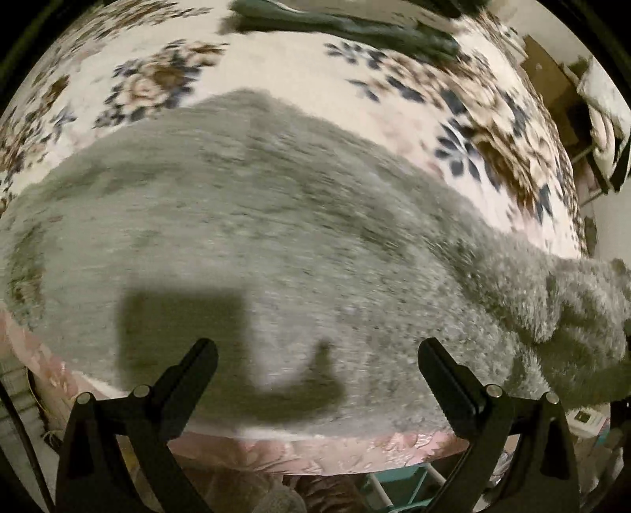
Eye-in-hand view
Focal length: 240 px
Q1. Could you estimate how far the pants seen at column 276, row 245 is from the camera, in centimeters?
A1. 17.6

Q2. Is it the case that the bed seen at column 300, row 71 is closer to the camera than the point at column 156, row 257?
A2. Nope

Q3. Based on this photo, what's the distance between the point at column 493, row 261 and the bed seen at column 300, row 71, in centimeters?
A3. 29.4

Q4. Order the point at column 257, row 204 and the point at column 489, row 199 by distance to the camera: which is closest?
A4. point at column 257, row 204

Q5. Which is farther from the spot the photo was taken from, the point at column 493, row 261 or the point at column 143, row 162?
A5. point at column 493, row 261

